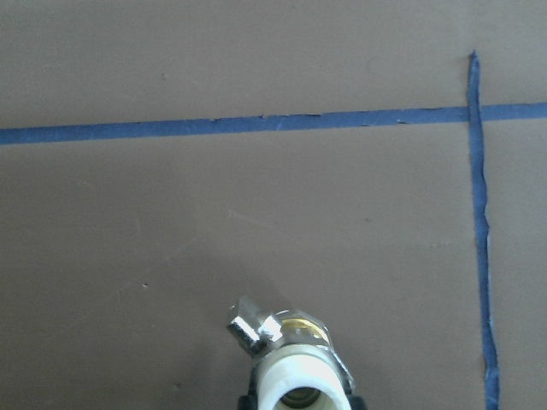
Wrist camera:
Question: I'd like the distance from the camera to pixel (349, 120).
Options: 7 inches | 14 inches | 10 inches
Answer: 10 inches

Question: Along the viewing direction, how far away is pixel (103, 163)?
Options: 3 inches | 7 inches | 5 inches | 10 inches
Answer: 10 inches

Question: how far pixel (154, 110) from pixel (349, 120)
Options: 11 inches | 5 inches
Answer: 5 inches

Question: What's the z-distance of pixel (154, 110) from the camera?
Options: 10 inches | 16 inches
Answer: 10 inches

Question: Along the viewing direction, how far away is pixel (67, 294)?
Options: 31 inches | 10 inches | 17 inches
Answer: 10 inches

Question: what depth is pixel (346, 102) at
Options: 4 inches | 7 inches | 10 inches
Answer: 10 inches

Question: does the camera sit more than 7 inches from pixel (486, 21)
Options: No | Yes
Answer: Yes

